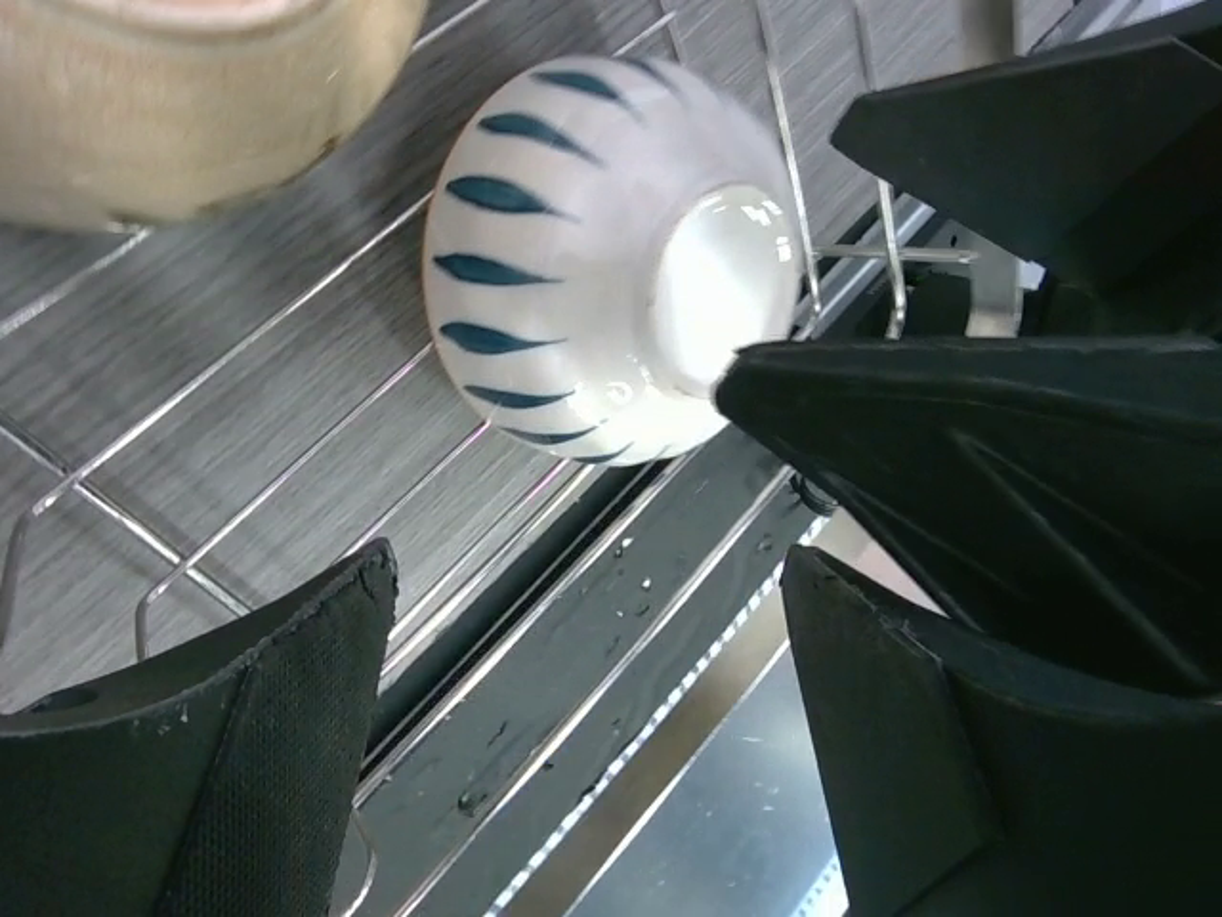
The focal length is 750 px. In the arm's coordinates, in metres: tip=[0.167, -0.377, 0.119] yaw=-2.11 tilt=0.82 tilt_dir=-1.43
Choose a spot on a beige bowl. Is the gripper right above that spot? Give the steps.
Beige bowl: pixel (149, 113)
Spot straight below the gripper: (370, 419)
Error right in the picture ≈ -0.058 m
Error up in the picture ≈ 0.079 m
Picture right, in the arm's axes = (cos(yaw), sin(yaw)) = (cos(-2.11), sin(-2.11)) = (-0.513, -0.858)
Picture up, in the arm's axes = (-sin(yaw), cos(yaw)) = (0.858, -0.513)
Move = error right * picture right + error up * picture up = -0.058 * (-0.513, -0.858) + 0.079 * (0.858, -0.513) = (0.098, 0.009) m
Goal = tip + move = (0.167, -0.377) + (0.098, 0.009) = (0.265, -0.368) m
Length of the move = sqrt(0.098^2 + 0.009^2) = 0.098 m
Lined up (within 0.02 m)? 0.098 >= 0.02, so no
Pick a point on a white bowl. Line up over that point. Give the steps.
White bowl: pixel (613, 247)
Spot straight below the gripper: (370, 419)
Error right in the picture ≈ 0.031 m
Error up in the picture ≈ 0.053 m
Picture right, in the arm's axes = (cos(yaw), sin(yaw)) = (cos(-2.11), sin(-2.11)) = (-0.513, -0.858)
Picture up, in the arm's axes = (-sin(yaw), cos(yaw)) = (0.858, -0.513)
Move = error right * picture right + error up * picture up = 0.031 * (-0.513, -0.858) + 0.053 * (0.858, -0.513) = (0.030, -0.054) m
Goal = tip + move = (0.167, -0.377) + (0.030, -0.054) = (0.197, -0.431) m
Length of the move = sqrt(0.030^2 + (-0.054)^2) = 0.062 m
Lined up already (within 0.02 m)? 0.062 >= 0.02, so no
